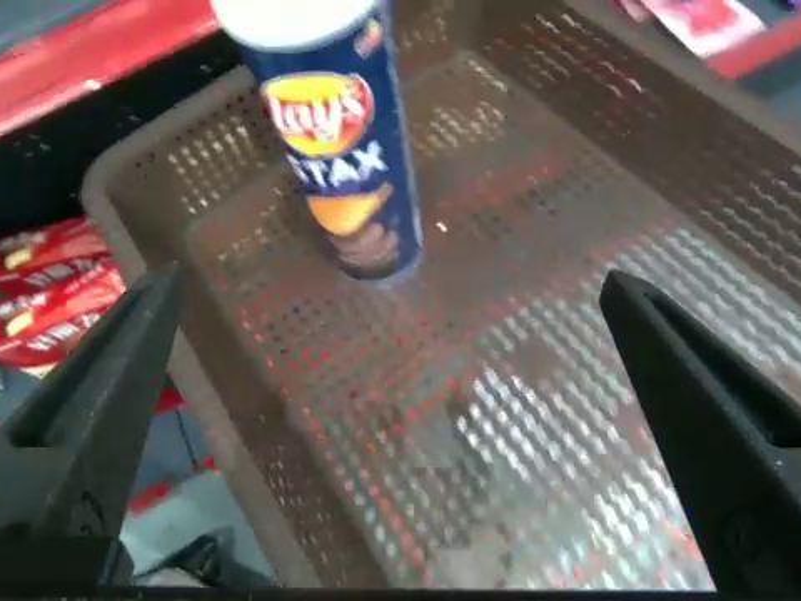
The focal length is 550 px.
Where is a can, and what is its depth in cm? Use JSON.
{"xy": [317, 47], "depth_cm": 21.3}
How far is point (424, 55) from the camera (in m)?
0.463
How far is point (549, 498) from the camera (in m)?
0.323
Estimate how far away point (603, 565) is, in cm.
30.4
